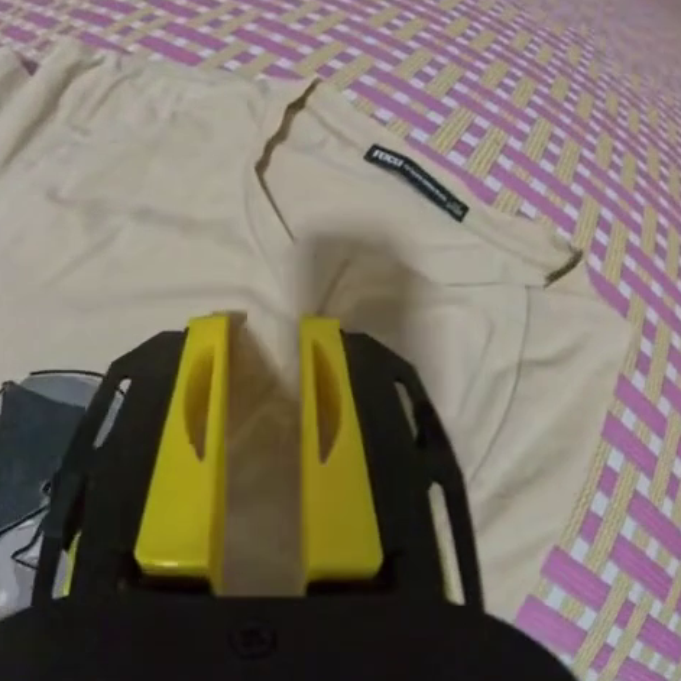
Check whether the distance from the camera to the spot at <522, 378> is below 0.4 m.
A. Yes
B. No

A. Yes

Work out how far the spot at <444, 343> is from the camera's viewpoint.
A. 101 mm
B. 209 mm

B. 209 mm

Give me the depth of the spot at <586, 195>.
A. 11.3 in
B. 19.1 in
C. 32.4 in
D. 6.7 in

A. 11.3 in

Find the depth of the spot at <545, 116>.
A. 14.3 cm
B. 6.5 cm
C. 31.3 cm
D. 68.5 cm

C. 31.3 cm

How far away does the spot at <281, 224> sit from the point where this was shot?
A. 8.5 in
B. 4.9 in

A. 8.5 in

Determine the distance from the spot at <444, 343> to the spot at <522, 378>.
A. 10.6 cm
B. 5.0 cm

B. 5.0 cm

